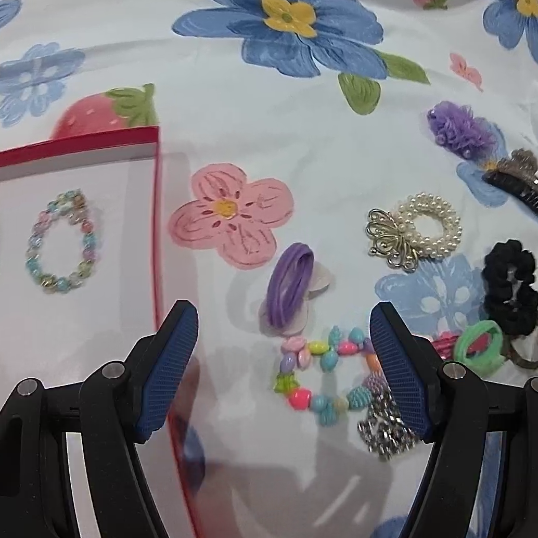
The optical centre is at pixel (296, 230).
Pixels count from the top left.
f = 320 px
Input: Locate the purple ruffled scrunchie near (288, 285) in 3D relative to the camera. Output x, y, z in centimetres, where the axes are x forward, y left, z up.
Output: [17.4, -0.3, -3.3]
